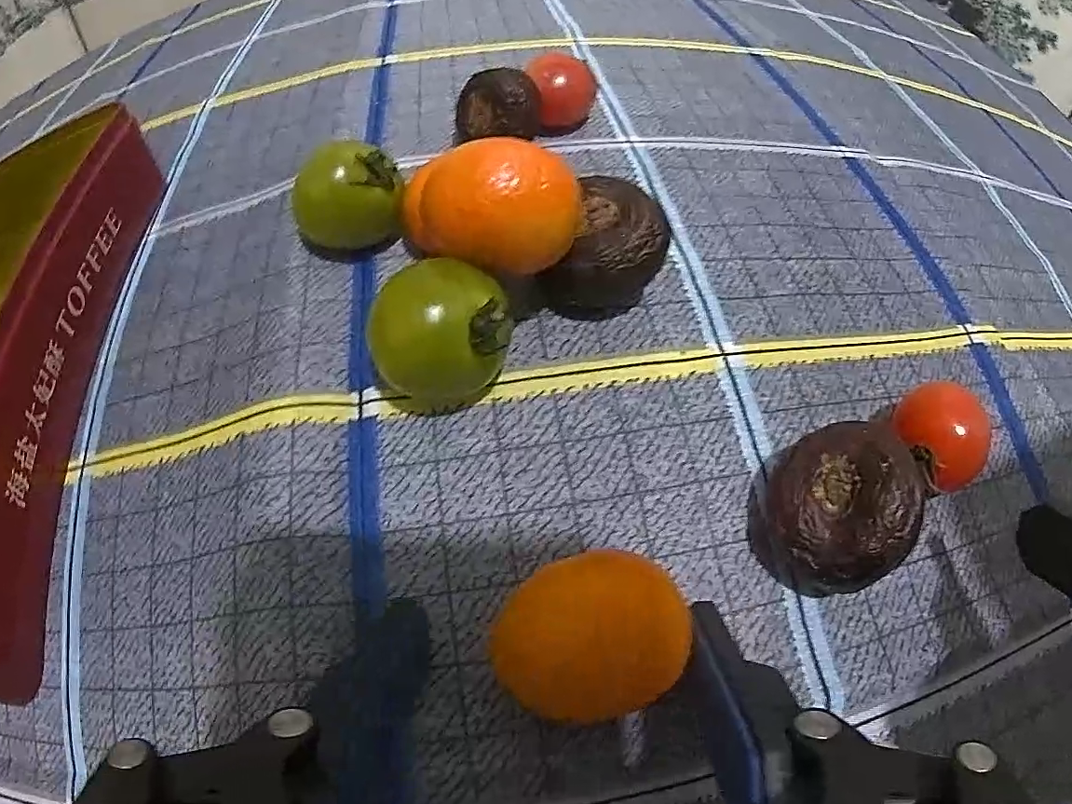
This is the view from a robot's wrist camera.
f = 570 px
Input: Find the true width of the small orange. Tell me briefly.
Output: Somewhere near 0.04 m.
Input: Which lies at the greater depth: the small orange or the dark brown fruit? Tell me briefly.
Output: the dark brown fruit
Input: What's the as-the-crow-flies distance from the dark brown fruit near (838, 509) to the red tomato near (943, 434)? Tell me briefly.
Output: approx 0.04 m
